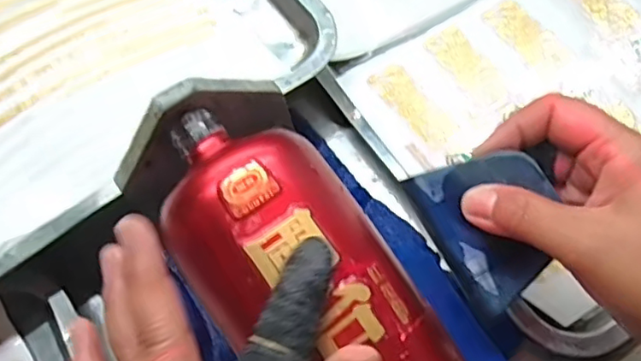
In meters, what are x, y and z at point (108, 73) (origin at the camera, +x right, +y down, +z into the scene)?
(-0.134, -0.068, 0.382)

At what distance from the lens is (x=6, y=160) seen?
1.190 ft

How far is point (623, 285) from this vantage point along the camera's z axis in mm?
240

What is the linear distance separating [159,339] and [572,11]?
0.355 m

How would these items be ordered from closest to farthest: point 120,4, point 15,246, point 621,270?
point 621,270 → point 15,246 → point 120,4

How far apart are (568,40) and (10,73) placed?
373 mm

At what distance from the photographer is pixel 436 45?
0.420 meters

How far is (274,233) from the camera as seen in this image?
241 mm

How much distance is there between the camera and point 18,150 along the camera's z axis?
36.6 cm

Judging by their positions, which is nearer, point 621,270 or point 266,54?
point 621,270

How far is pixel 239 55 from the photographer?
372 millimetres

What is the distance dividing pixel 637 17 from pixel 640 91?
6.3 cm

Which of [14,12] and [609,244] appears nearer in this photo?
[609,244]

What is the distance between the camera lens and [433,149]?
380 mm

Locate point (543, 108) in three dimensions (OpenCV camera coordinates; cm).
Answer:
(10.2, -3.3, 27.4)

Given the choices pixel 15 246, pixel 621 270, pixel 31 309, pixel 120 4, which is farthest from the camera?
pixel 120 4

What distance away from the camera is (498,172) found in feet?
0.913

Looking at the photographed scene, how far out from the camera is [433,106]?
40.0cm

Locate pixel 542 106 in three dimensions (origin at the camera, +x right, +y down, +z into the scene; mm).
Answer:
(102, -34, 274)

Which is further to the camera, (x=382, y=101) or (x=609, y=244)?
(x=382, y=101)

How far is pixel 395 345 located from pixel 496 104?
0.701 ft

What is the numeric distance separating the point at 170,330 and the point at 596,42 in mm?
342

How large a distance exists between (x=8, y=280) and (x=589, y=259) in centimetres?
31.6
